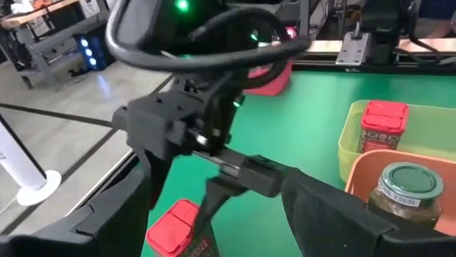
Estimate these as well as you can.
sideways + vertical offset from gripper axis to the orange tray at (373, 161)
21.1 cm to the right; 8.6 cm down.
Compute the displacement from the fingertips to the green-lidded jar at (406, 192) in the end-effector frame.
18.1 cm to the right; 7.3 cm down; 11.0 cm forward.
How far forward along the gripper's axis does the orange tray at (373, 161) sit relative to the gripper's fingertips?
~19.9 cm.
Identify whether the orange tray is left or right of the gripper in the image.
Right.
